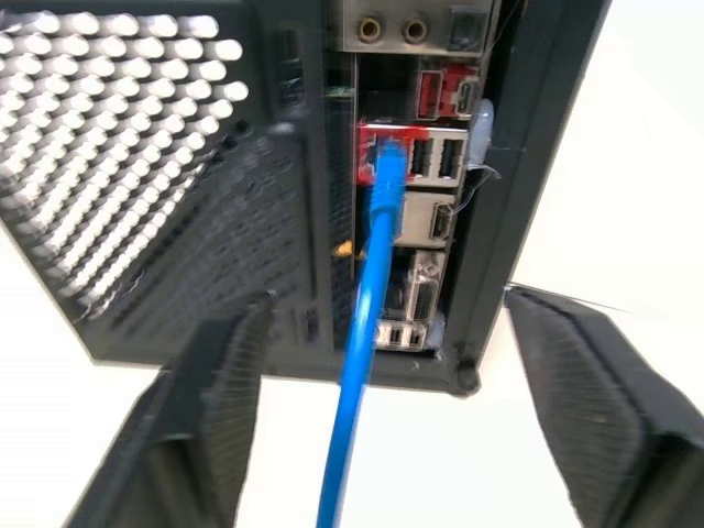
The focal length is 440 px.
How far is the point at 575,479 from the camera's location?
0.247ft

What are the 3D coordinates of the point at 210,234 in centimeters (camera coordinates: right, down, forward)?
(-5.2, -1.2, 16.5)

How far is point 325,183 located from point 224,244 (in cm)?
4.9

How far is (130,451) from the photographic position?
60 millimetres

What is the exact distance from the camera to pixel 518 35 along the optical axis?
4.43 inches

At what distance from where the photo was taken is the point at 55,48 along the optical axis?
128 millimetres

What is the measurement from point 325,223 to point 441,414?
0.107 metres

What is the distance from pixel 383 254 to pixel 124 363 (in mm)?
174

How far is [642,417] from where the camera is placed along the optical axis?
60 mm

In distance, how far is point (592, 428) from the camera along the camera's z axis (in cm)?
7.0

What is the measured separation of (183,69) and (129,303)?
11.2cm

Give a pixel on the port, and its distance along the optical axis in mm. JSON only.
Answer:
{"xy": [370, 155], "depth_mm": 137}

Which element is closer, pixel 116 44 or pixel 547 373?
pixel 547 373

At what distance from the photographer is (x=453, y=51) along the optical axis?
11.4cm

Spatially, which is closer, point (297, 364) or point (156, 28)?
point (156, 28)

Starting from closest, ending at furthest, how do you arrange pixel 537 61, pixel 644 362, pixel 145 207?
pixel 644 362 → pixel 537 61 → pixel 145 207

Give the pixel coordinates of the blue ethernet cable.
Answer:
[370,318]

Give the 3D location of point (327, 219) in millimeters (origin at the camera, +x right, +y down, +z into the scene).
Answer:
(-7, -17, 154)

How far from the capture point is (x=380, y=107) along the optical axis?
0.129 meters
